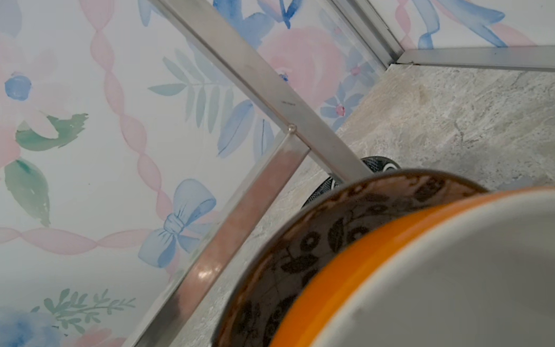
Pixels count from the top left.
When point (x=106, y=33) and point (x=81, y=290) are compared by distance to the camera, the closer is point (x=106, y=33).
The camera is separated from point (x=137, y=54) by forty-seven centimetres.
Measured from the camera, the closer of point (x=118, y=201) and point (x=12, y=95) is point (x=12, y=95).
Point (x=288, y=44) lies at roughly fifty-one centimetres from the camera.
